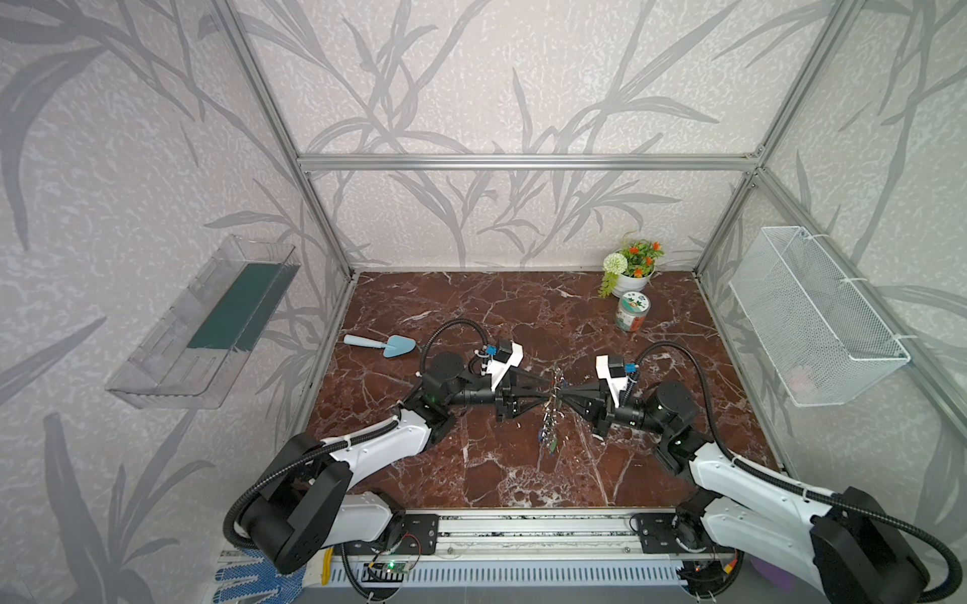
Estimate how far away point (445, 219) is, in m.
1.138
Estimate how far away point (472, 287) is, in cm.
119.6
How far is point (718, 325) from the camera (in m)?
1.154
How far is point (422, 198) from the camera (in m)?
1.075
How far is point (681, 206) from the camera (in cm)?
111.2
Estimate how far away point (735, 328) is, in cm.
112.3
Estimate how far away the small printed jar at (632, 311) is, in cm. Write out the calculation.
Endpoints: (628, 332), (637, 290)
Actual span ~ 12.1 cm
Apparent span = sqrt((637 - 628)**2 + (332 - 290)**2) = 43 px
Focal length ~ 370 px
Depth = focal length * actual span / apparent span = 370 * 12.1 / 43 = 104.1 cm
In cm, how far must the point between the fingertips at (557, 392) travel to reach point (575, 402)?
3.8
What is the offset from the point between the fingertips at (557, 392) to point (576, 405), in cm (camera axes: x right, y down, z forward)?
3.6, 2.4, -0.4
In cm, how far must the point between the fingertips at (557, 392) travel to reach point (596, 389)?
7.3
